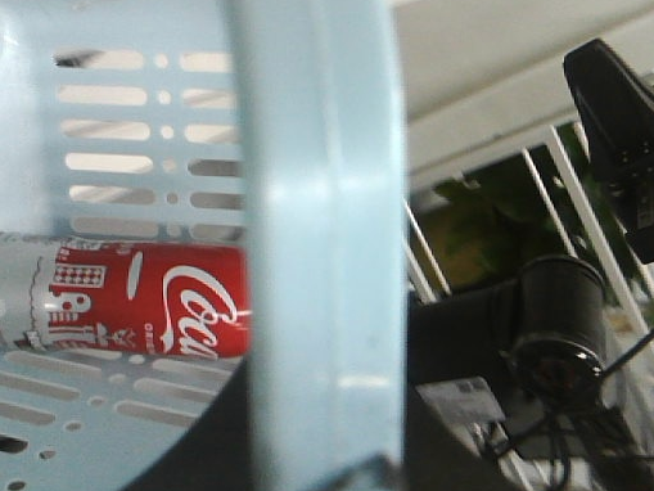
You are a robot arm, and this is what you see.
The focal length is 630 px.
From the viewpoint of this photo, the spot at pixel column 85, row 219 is 330 millimeters away.
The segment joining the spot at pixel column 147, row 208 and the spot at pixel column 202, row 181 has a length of 32 millimeters.
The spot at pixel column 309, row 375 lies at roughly 66 millimeters from the camera.
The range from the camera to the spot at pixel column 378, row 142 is 62 millimeters.
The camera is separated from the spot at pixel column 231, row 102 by 327 millimeters.
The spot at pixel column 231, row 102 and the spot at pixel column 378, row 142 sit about 278 millimeters from each other.
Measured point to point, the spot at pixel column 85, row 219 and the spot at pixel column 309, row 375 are 293 millimeters apart.
